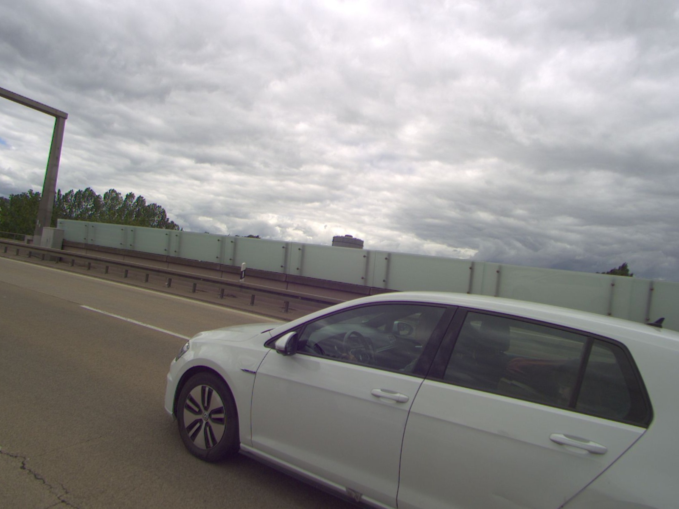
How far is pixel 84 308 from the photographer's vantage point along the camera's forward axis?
8.62 m

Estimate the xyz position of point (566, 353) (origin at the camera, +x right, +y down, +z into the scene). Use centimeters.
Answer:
(140, 59, 256)

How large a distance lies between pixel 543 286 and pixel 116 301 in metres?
10.2

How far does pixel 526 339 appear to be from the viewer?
2.36m

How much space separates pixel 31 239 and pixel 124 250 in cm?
835

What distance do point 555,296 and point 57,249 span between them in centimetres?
2158

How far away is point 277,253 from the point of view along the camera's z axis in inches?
542

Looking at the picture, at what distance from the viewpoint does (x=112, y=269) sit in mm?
18419

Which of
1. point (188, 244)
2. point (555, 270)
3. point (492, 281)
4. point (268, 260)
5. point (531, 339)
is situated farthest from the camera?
point (188, 244)

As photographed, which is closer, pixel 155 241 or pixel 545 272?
pixel 545 272

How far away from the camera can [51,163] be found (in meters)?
21.9

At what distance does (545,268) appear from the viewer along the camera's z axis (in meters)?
9.51

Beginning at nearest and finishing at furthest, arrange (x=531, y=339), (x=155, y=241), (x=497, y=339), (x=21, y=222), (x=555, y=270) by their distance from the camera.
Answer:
(x=531, y=339), (x=497, y=339), (x=555, y=270), (x=155, y=241), (x=21, y=222)

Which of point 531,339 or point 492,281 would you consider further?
point 492,281

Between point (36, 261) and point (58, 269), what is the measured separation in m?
3.22

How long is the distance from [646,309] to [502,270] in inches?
114

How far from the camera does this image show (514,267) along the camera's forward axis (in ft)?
32.5

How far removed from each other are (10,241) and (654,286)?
2919cm

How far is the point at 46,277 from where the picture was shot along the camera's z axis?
45.4ft

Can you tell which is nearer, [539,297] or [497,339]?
[497,339]

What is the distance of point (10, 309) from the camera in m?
7.49

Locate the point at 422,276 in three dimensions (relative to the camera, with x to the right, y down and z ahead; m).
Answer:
(2.21, 0.57, 11.07)

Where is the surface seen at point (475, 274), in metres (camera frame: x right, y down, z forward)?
(3.39, 0.49, 10.42)
